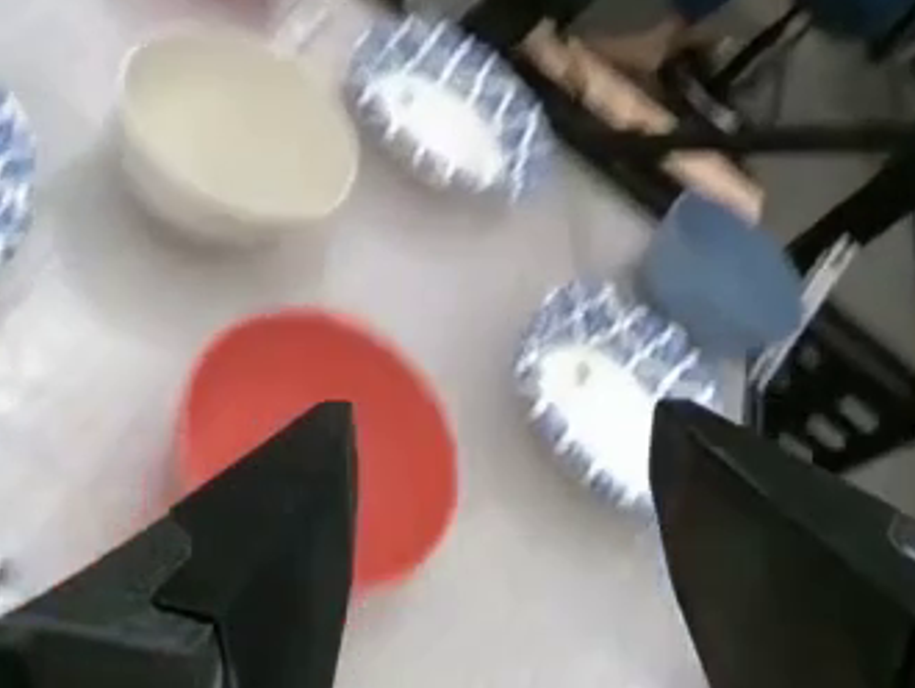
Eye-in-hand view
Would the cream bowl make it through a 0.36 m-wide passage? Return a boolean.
true

